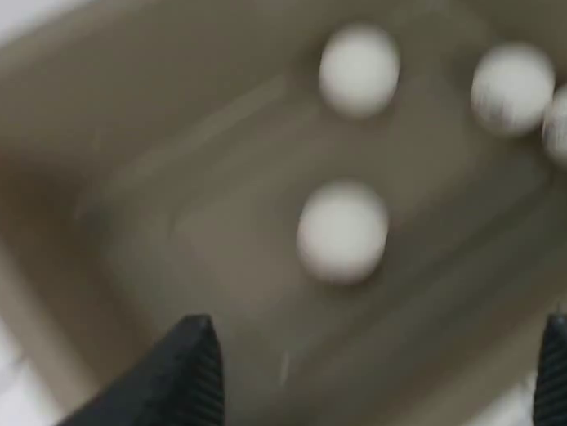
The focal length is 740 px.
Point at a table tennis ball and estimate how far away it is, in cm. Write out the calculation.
Position in the image: (359, 69)
Edge pixels: (319, 71), (399, 71)
Size in pixels = 399 - 319 = 80 px
Physical size: about 3.9 cm
Distance = focal length * physical size / size in pixels = 740 * 3.9 / 80 = 36.1 cm
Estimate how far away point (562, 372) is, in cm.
10.5
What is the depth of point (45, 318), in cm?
23.6
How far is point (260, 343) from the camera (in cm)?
32.5
